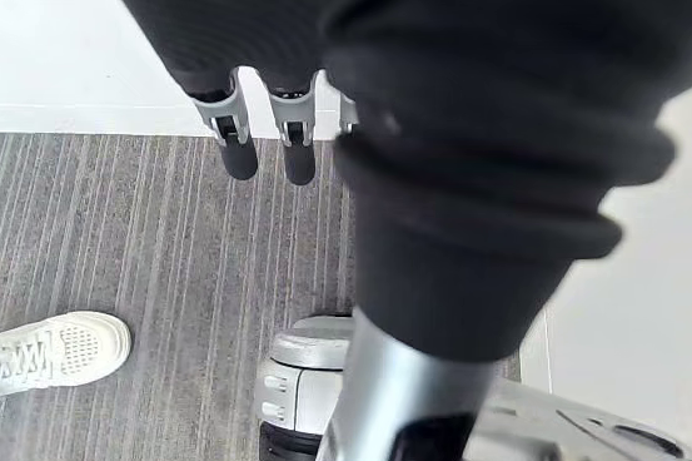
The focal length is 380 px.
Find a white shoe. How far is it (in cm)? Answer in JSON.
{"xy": [73, 348], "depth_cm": 53.6}
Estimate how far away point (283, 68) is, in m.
0.10
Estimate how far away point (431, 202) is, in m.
0.06
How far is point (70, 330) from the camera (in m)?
0.55
